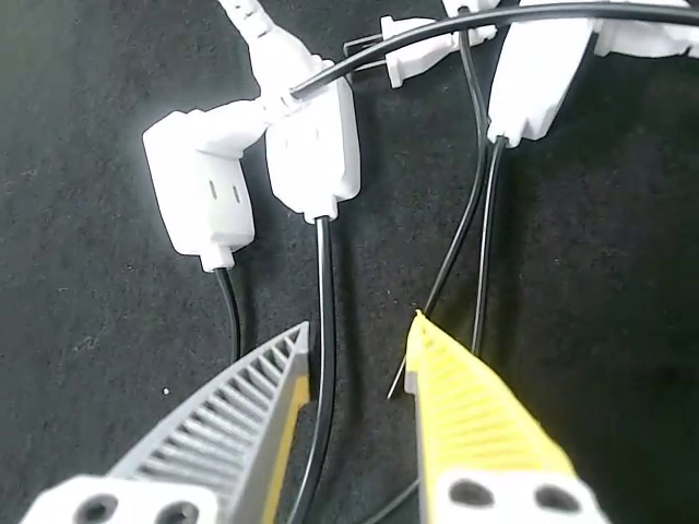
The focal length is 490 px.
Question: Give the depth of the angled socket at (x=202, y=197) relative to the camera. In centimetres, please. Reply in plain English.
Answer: In this image, the depth of the angled socket at (x=202, y=197) is roughly 17.9 cm.

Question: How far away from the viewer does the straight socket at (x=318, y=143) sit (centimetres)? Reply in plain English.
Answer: Relative to the camera, the straight socket at (x=318, y=143) sits at a depth of 17.0 cm.

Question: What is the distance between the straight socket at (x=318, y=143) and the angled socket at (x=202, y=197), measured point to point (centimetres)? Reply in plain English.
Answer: The straight socket at (x=318, y=143) and the angled socket at (x=202, y=197) sit about 4.7 cm from each other.

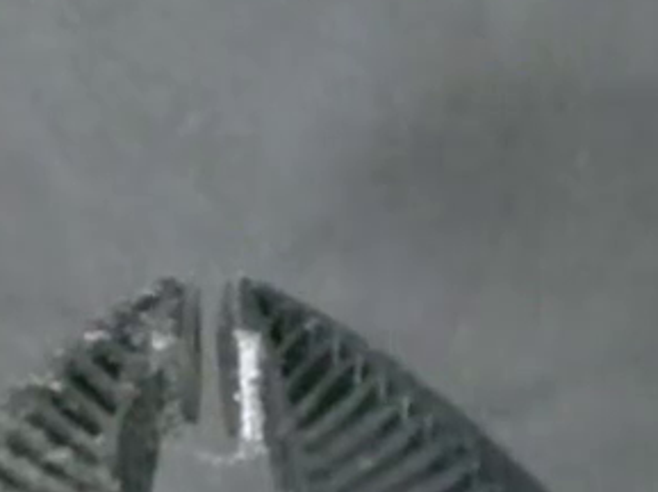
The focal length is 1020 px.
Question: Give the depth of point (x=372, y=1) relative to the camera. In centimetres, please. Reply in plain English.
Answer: In this image, the depth of point (x=372, y=1) is roughly 14.7 cm.

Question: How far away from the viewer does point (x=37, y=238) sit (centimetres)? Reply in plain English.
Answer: Relative to the camera, point (x=37, y=238) sits at a depth of 15.4 cm.

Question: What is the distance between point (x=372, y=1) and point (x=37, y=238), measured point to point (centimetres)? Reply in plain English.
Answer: Point (x=372, y=1) and point (x=37, y=238) sit about 6.1 cm from each other.

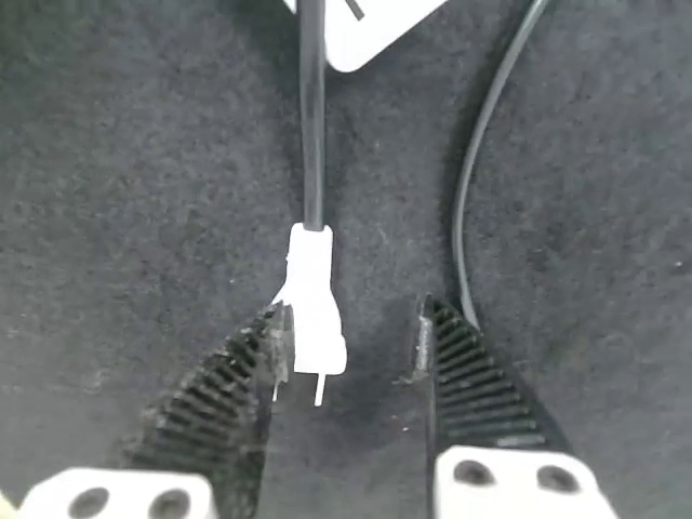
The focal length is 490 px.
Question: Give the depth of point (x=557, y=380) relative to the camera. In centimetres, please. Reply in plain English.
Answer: In this image, the depth of point (x=557, y=380) is roughly 14.3 cm.

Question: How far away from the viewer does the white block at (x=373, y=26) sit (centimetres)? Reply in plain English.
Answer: Relative to the camera, the white block at (x=373, y=26) sits at a depth of 9.9 cm.

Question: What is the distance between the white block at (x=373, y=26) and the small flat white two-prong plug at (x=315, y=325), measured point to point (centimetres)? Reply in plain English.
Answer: The white block at (x=373, y=26) and the small flat white two-prong plug at (x=315, y=325) sit about 7.4 cm from each other.

